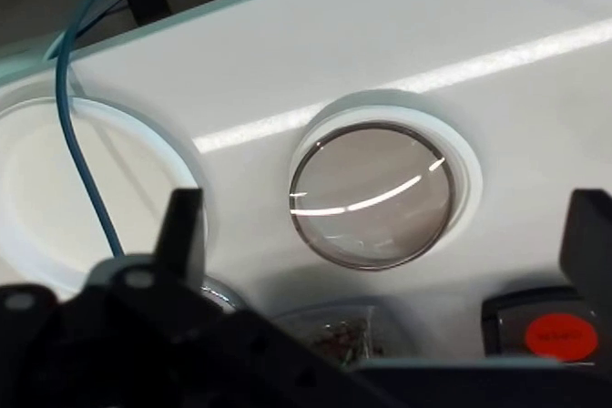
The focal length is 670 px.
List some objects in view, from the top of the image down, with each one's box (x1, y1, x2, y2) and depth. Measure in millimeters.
1. white bowl with lid: [288, 105, 484, 270]; 544 mm
2. clear plastic container: [273, 303, 418, 367]; 543 mm

